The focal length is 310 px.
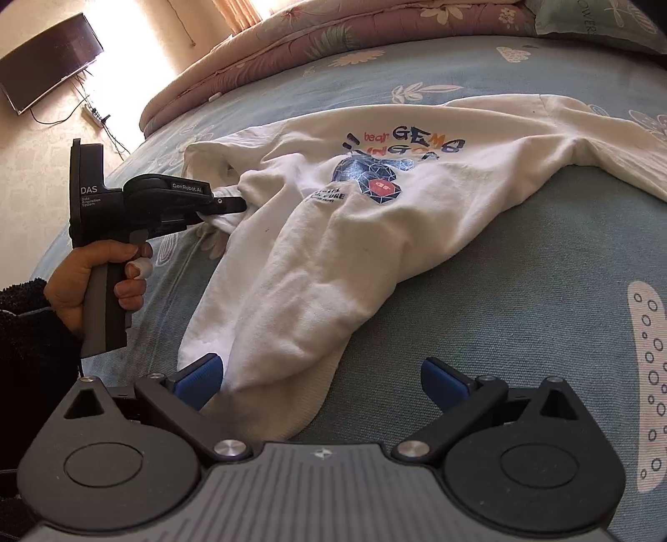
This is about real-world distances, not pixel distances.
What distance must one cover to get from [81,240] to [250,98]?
0.678m

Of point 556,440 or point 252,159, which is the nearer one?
point 556,440

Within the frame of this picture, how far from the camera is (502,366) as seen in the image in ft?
0.486

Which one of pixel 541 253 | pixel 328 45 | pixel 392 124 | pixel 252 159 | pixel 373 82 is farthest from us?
pixel 328 45

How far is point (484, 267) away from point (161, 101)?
59.66 inches

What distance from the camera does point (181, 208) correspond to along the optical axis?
0.269 metres

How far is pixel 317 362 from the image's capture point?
6.83 inches

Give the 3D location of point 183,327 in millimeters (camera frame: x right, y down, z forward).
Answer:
(-129, 37, 265)

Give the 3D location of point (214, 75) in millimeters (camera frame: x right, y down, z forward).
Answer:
(-418, -812, 940)

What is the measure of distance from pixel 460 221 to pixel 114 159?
2.078 m

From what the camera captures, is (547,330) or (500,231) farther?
(500,231)

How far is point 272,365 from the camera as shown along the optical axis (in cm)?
15.8

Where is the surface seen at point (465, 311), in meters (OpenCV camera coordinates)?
(0.087, 0.015, 0.176)

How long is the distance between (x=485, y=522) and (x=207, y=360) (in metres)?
0.113

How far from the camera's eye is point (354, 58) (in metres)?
0.636

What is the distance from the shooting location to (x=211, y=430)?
0.062 meters

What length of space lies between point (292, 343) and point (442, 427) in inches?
4.36

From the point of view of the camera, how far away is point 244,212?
1.003ft

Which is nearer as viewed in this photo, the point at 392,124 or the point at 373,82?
the point at 392,124

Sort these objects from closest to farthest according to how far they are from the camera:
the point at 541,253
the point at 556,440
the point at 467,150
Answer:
the point at 556,440
the point at 541,253
the point at 467,150

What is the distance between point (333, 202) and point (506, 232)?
127 mm

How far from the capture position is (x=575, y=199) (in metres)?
0.182

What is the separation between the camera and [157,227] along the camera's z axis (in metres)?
0.282
